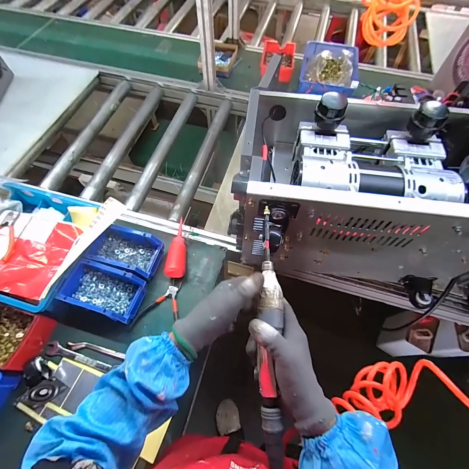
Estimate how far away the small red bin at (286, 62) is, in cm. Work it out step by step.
Edge pixels: (289, 42), (282, 83)
Physical size: about 17.8 cm
Apparent size = sqrt((289 - 282)^2 + (83 - 42)^2) = 42 px
Focal length: about 260 px
Depth = focal length * physical size / apparent size = 260 * 17.8 / 42 = 110.2 cm
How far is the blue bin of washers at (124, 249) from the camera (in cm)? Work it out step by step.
Edge pixels: (96, 239), (159, 263)
Physical size: about 16.8 cm
Apparent size = sqrt((159 - 96)^2 + (263 - 239)^2) = 67 px
Depth = focal length * physical size / apparent size = 260 * 16.8 / 67 = 65.2 cm
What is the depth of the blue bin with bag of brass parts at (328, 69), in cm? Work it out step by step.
Edge pixels: (299, 74), (359, 74)
Physical size: about 23.6 cm
Apparent size = 359 - 299 = 60 px
Depth = focal length * physical size / apparent size = 260 * 23.6 / 60 = 102.3 cm
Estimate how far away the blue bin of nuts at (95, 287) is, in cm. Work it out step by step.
Edge pixels: (66, 278), (140, 305)
Physical size: about 18.2 cm
Apparent size = sqrt((140 - 66)^2 + (305 - 278)^2) = 79 px
Depth = focal length * physical size / apparent size = 260 * 18.2 / 79 = 59.9 cm
